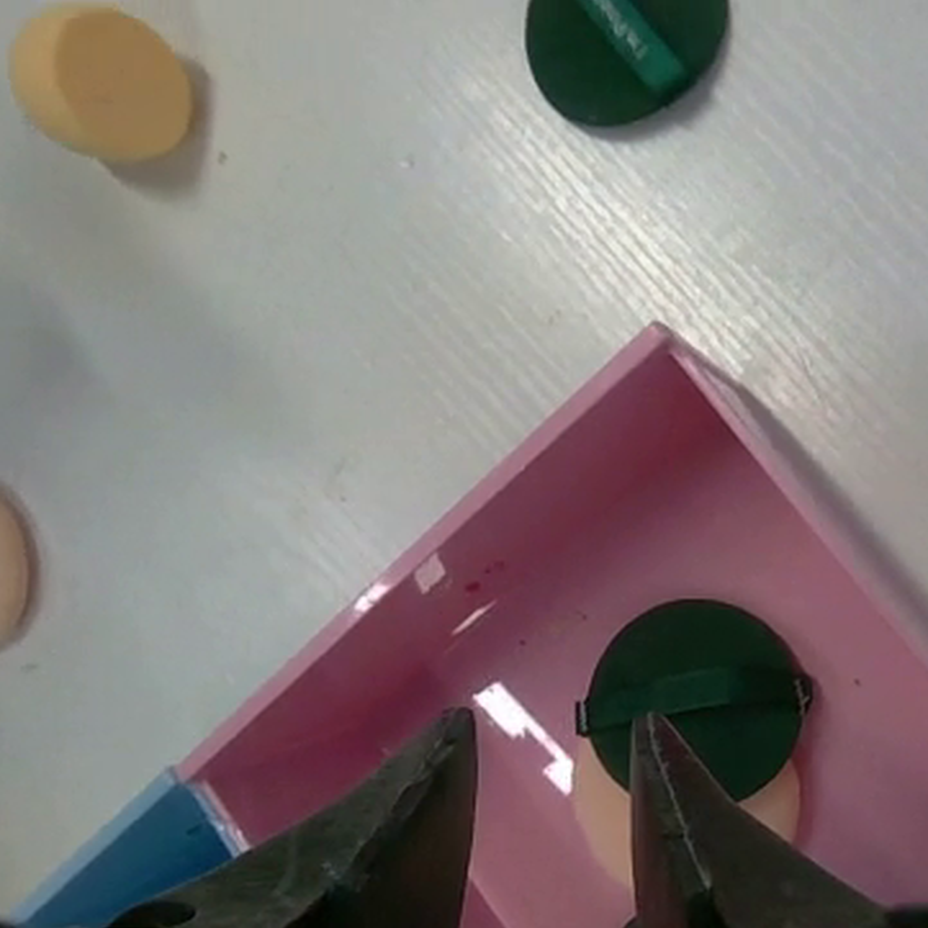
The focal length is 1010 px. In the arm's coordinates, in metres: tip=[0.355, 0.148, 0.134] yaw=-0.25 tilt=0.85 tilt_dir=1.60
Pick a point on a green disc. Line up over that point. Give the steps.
Green disc: pixel (613, 60)
Where the gripper would land: (687, 665)
Gap right in the picture ~ -0.024 m
Gap up in the picture ~ 0.150 m
Picture right, in the arm's axes = (cos(yaw), sin(yaw)) = (cos(-0.25), sin(-0.25)) = (0.969, -0.247)
Picture up, in the arm's axes = (-sin(yaw), cos(yaw)) = (0.247, 0.969)
Move = gap right * picture right + gap up * picture up = -0.024 * (0.969, -0.247) + 0.150 * (0.247, 0.969) = (0.014, 0.151) m
Goal = tip + move = (0.355, 0.148) + (0.014, 0.151) = (0.369, 0.299) m
Length of the move = sqrt(0.014**2 + 0.151**2) = 0.152 m
Already lined up (within 0.02 m)? 0.152 >= 0.02, so no
